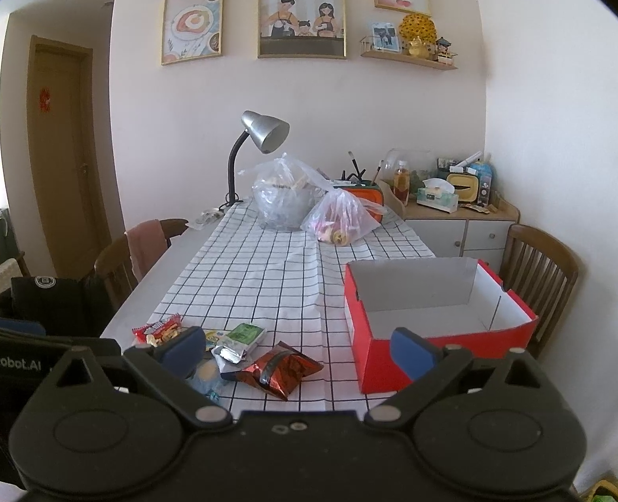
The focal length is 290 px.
Prompt: Kindly provide the distance between the spot at pixel x=69, y=262 and the spot at pixel x=182, y=29. Use millimeters.
Response: Around 2038 mm.

Prompt: For this image, determine the depth of the spot at pixel x=207, y=277. Use millimeters.
Response: Roughly 687 mm from the viewpoint.

Prompt: Is the spot at pixel x=98, y=446 nearer the camera than the spot at pixel x=152, y=112 is?
Response: yes

Prompt: Which is closer to where the photo was taken from, the spot at pixel x=342, y=240 or the spot at pixel x=253, y=334?
Response: It's the spot at pixel x=253, y=334.

Prompt: what is distance of the spot at pixel x=182, y=29 to the camera
Use millimeters.
Response: About 941 mm.

